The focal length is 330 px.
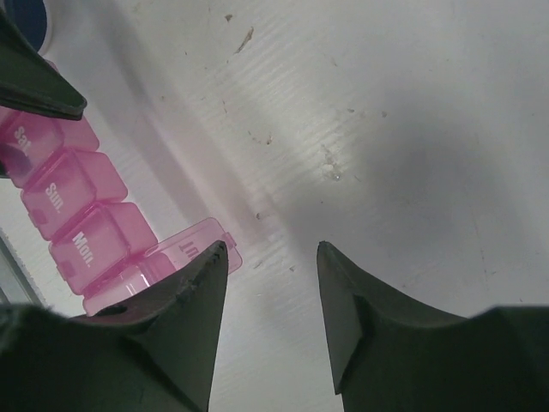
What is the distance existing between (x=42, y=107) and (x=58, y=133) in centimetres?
1.2

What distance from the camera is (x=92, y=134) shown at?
156 millimetres

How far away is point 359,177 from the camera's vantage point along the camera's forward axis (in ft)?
0.58

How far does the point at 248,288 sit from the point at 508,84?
0.17 meters

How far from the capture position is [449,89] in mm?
161

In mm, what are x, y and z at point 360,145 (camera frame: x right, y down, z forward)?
(45, -33, 176)

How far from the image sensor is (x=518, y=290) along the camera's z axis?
0.17 meters

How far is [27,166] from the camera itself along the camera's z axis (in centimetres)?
14.9

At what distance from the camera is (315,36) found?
17.4cm

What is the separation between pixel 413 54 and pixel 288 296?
0.479 ft

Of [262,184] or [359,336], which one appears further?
[262,184]

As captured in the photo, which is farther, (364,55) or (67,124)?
(364,55)

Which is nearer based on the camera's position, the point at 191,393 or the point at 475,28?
the point at 191,393

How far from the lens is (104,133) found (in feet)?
0.71

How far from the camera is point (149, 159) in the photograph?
211 mm

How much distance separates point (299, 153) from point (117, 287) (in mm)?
112

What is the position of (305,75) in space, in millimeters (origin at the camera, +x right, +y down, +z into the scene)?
(16, -71, 178)
